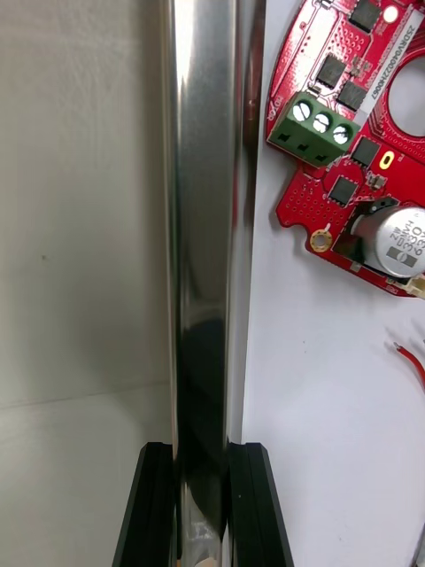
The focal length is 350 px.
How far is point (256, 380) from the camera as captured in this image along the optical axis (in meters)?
0.123

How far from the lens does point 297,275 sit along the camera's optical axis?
0.372ft

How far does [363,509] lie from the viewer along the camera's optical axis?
149mm

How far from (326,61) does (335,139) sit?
0.022m

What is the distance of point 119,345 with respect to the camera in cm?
10.5

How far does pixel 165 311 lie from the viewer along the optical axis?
10.4 cm

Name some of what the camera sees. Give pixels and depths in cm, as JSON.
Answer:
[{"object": "red circuit board", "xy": [305, 199], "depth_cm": 10.3}]

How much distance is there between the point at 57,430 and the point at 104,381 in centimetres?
2.3

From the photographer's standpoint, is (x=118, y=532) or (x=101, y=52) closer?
(x=101, y=52)

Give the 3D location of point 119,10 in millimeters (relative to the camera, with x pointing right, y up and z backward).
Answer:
(-20, 63, -80)

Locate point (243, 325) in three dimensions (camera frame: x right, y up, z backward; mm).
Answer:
(13, -14, -116)

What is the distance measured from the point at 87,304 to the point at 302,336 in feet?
0.234

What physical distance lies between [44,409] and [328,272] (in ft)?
0.329

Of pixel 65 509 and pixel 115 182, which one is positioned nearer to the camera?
pixel 115 182

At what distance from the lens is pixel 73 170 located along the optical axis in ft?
0.290

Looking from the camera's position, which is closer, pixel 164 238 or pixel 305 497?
pixel 164 238

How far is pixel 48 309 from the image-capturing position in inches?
3.86

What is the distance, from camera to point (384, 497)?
149 mm
